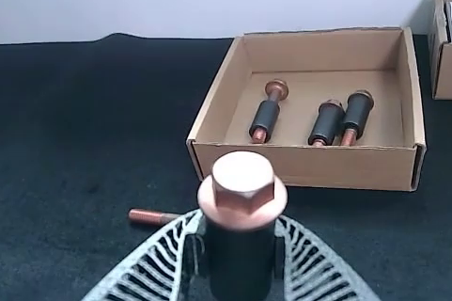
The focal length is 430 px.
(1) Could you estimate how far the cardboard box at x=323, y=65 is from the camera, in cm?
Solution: 39.9
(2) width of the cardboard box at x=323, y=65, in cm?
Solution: 15.4
